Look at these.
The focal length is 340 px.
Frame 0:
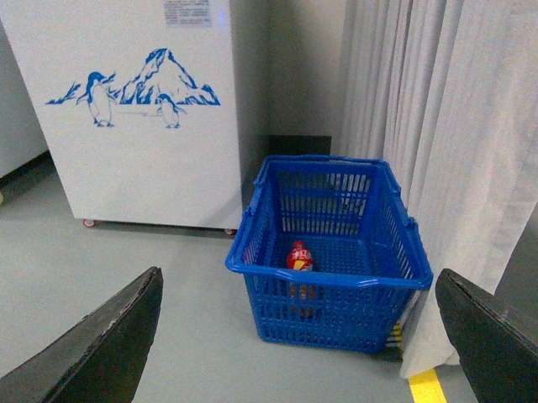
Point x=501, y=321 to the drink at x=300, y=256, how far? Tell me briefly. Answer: Estimated: 29.3 inches.
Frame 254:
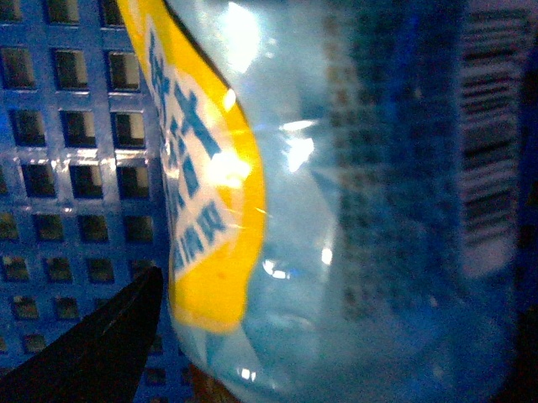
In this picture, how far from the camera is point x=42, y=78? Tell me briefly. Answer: Approximately 3.7 inches.
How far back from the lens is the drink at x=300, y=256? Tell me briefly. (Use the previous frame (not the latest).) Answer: 32.0 inches from the camera.
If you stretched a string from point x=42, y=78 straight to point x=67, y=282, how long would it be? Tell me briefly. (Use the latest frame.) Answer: Best guess: 2.6 inches.
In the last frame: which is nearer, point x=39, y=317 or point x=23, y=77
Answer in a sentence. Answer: Pretty sure it's point x=23, y=77.
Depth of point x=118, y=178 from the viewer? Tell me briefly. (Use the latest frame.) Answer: 4.1 inches or so.
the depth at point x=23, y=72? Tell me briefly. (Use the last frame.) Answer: Maybe 3.7 inches.
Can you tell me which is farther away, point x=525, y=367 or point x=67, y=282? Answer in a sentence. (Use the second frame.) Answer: Point x=67, y=282 is further away.
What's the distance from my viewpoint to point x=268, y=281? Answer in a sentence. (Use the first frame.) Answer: I'd say 23.0 inches.
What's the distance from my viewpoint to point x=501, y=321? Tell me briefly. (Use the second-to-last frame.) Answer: Looks like 2.9 inches.
